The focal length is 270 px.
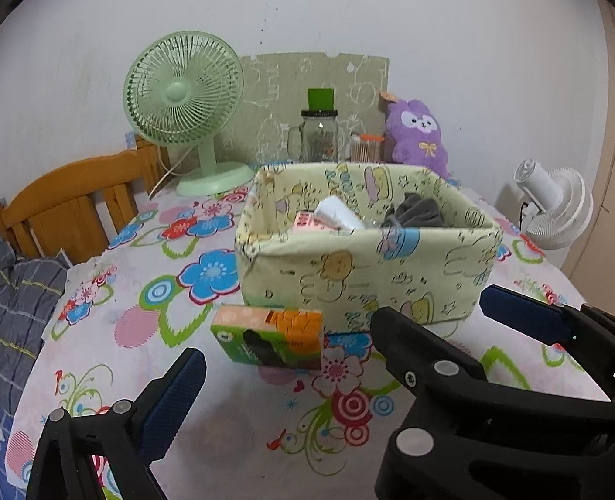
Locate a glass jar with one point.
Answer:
(320, 138)

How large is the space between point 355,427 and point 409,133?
1.851 feet

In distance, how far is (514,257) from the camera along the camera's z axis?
0.984ft

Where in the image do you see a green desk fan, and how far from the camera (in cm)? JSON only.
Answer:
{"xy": [189, 114], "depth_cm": 37.2}

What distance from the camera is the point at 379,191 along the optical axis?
0.966 feet

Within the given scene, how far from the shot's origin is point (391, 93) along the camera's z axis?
567mm

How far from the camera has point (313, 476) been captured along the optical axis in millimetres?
120

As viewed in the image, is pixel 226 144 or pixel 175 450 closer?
pixel 175 450

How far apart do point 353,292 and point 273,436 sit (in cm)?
11.3

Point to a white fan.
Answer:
(560, 205)

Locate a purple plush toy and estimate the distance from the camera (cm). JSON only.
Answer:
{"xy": [418, 135], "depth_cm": 51.6}

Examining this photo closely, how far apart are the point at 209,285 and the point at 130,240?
21.2 centimetres

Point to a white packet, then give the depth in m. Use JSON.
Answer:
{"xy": [337, 216], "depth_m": 0.223}

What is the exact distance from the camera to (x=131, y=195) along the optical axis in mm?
636

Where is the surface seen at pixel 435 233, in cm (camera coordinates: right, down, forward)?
(8.2, -1.2, 15.9)

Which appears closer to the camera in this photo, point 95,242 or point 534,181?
point 534,181

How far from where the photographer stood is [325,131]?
491 mm

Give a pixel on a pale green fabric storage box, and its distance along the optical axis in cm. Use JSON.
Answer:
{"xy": [368, 275], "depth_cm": 17.1}

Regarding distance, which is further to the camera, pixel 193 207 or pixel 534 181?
pixel 534 181

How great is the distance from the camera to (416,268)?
0.17 m

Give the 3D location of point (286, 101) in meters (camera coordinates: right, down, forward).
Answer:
(-0.051, -0.356, 0.573)

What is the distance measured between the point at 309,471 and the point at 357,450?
3.4 cm

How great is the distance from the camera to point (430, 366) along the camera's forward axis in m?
0.06
